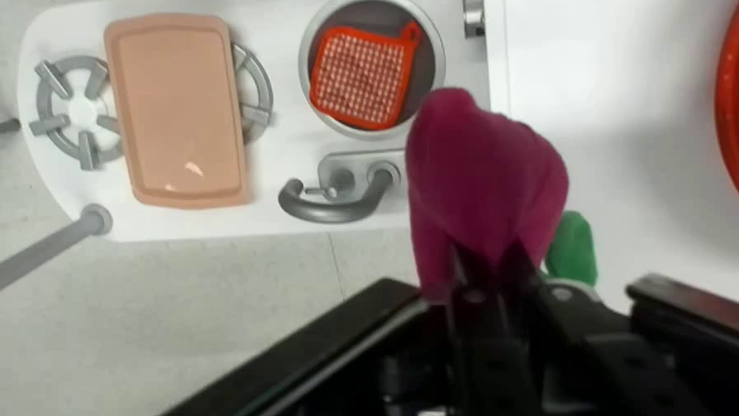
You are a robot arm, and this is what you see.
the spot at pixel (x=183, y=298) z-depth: 53.9 inches
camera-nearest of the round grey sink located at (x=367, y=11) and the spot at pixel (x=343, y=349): the spot at pixel (x=343, y=349)
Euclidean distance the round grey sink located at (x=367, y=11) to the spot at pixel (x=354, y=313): 23.2 inches
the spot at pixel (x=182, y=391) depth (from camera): 56.8 inches
